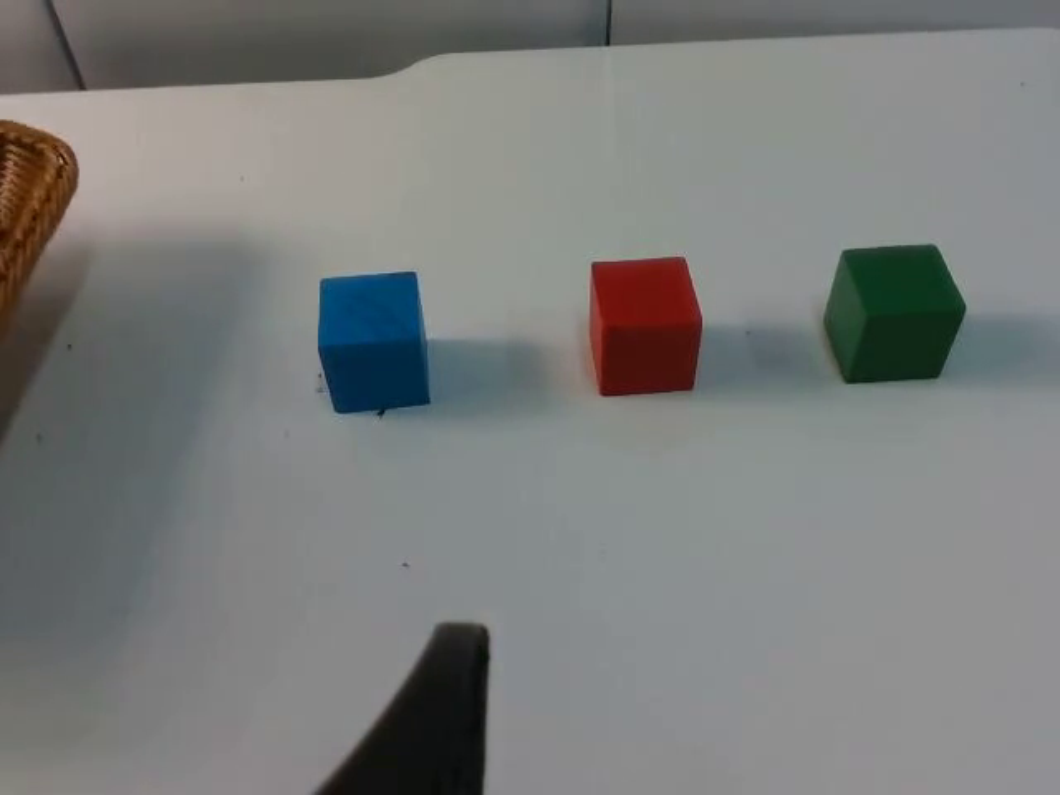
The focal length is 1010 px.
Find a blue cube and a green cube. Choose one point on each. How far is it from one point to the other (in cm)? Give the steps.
Blue cube: at (373, 338), depth ≈ 47.4 cm
Green cube: at (895, 310), depth ≈ 47.3 cm
Difference in the image plane ≈ 24.4 cm
Depth difference = 47.4 - 47.3 = 0.1 cm
Distance = √(difference in the image plane² + depth difference²) = √(24.4² + 0.1²) = 24.4 cm
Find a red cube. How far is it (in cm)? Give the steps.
Location: (643, 325)
Edge pixels: (641, 259), (649, 392)
Span in pixels = √((649 - 641)² + (392 - 259)²) = 133 px
Actual span ≈ 6.7 cm
Depth = focal length × actual span / span in pixels = 1010 × 6.7 / 133 = 50.9 cm
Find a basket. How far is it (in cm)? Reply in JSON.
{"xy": [33, 201], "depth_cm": 50.6}
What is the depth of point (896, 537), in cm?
44.9
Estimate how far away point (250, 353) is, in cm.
53.7
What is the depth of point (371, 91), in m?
0.70
